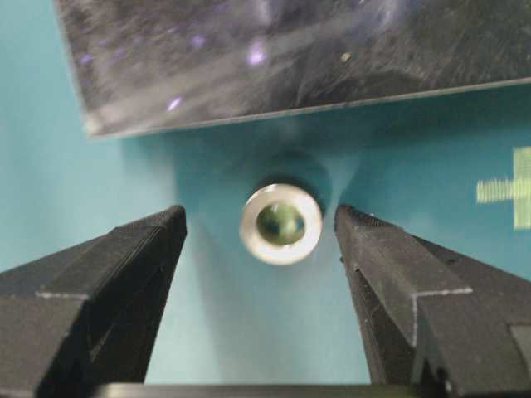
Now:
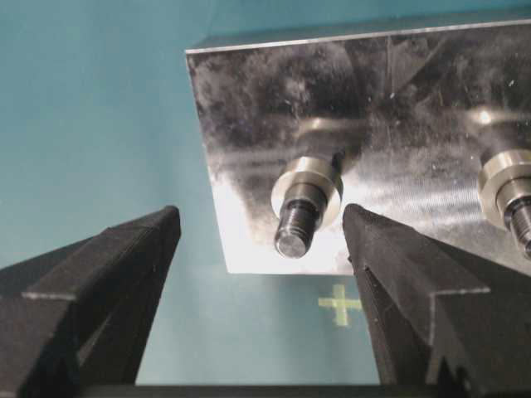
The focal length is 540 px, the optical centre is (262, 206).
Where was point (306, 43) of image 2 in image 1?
out of view
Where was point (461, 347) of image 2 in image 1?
on the gripper
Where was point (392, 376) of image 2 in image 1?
on the gripper
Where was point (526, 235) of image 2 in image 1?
out of view
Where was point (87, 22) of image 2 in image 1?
out of view
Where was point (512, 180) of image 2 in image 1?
out of view
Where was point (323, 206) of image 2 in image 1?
moved
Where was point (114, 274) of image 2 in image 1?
on the gripper
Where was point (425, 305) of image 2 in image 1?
on the gripper
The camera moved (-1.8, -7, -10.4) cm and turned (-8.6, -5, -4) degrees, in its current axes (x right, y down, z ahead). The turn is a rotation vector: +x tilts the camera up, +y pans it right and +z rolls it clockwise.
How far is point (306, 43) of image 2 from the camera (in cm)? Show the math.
In image 1: out of view, so can't triangulate
Estimated depth ≈ 18.6 cm
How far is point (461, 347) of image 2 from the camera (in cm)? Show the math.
In image 1: it moves with the camera, so can't triangulate
Estimated depth ≈ 8.4 cm
